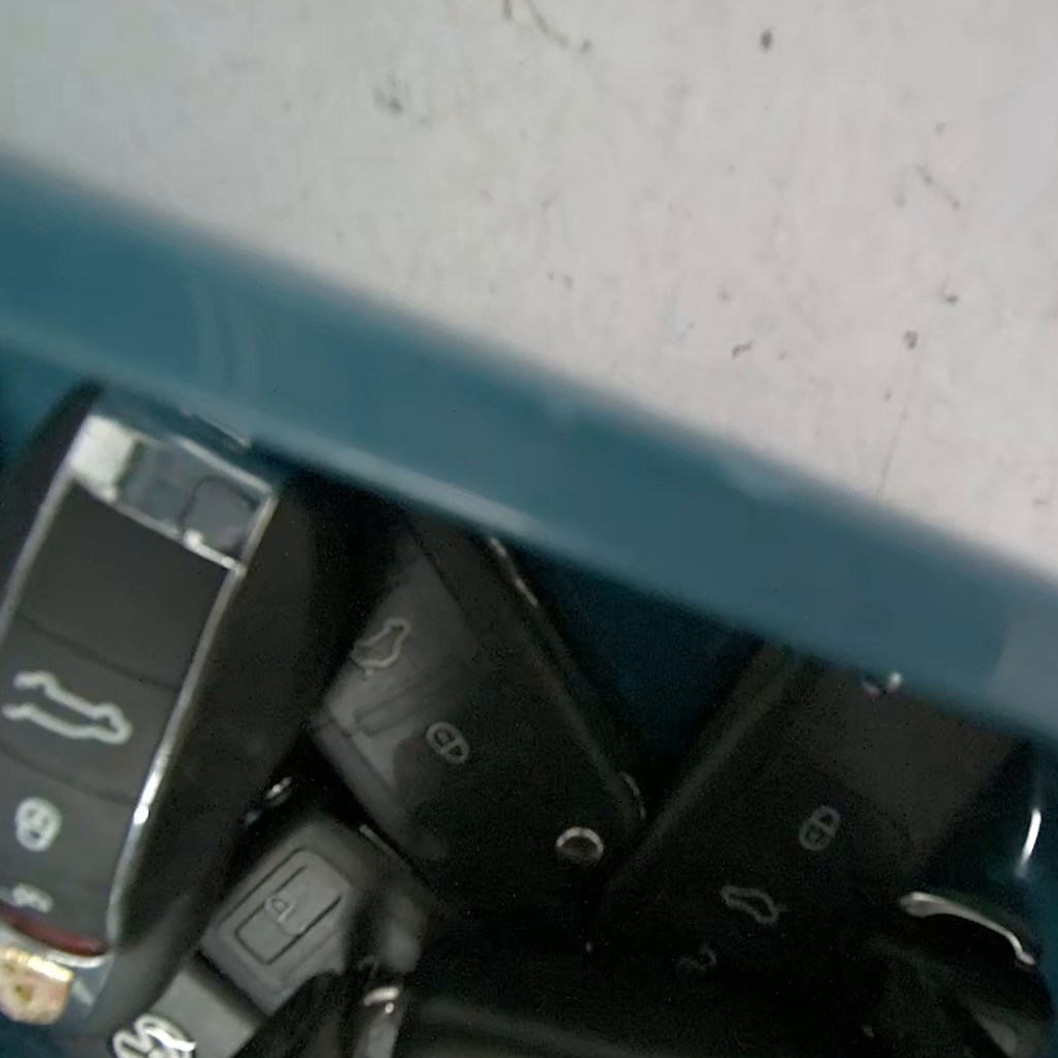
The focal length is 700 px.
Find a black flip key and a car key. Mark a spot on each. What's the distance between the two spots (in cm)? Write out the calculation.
Black flip key: at (830, 775), depth ≈ 8.1 cm
Car key: at (130, 657), depth ≈ 6.2 cm
Gap in the image plane ≈ 6.9 cm
Depth gap = 8.1 - 6.2 = 1.9 cm
Distance = √(gap in the image plane² + depth gap²) = √(6.9² + 1.9²) = 7.2 cm
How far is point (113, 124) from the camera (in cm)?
8.1
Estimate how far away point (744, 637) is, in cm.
9.3
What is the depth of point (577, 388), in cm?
8.8
